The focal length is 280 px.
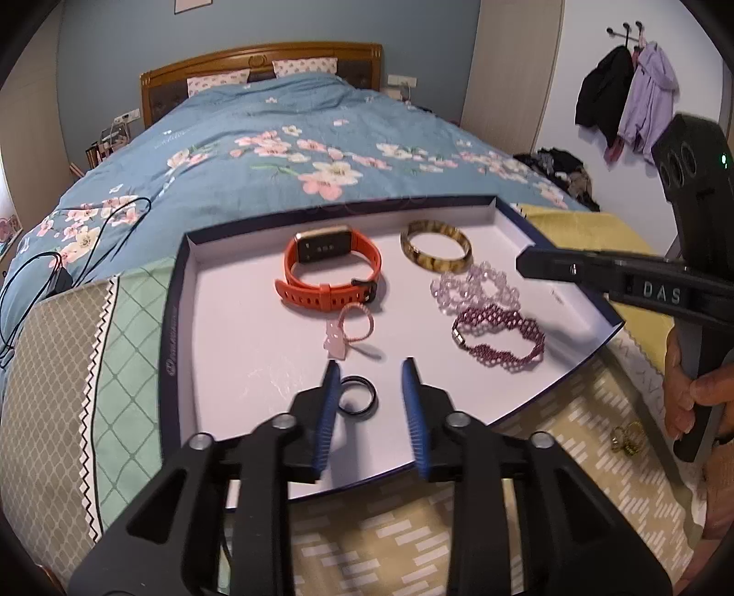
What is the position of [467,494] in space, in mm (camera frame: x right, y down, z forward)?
(21, 44, 48)

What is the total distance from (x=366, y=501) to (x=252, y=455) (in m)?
0.07

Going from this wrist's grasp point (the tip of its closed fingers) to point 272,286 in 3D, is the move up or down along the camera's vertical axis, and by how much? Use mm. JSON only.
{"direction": "up", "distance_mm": 41}

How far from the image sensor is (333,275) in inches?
7.84

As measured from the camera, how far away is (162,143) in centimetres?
64.7

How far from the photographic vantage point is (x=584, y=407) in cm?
13.8

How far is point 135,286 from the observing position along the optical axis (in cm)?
17.1

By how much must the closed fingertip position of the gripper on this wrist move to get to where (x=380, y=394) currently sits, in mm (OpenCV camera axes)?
(6, 17, 11)

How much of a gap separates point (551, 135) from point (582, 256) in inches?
77.80

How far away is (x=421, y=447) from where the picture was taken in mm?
71

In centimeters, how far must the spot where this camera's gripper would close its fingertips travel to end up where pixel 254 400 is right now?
6.3

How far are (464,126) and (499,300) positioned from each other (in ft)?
8.67

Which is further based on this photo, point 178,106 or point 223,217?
point 178,106

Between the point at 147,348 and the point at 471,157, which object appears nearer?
the point at 147,348

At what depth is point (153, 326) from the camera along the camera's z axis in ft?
0.50

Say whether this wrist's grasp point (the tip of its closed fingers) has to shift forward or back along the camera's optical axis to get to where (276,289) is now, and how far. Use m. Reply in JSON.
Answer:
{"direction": "forward", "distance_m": 0.041}

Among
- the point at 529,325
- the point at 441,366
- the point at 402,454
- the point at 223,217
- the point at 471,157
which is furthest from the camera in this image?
the point at 471,157

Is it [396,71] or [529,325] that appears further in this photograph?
[396,71]

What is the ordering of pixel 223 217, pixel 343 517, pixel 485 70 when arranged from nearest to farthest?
1. pixel 343 517
2. pixel 223 217
3. pixel 485 70

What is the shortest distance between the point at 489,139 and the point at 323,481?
98.55 inches

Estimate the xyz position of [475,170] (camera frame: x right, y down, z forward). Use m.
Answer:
(0.276, -0.330, 0.657)

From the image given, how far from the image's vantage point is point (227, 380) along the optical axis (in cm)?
13.6

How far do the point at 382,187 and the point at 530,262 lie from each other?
1.175ft

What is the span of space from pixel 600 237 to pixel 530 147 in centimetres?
178.8

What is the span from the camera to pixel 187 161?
488mm

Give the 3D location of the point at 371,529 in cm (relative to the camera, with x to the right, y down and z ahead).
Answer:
(0.1, 10.4, 9.3)

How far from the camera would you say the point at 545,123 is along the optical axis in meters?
1.38
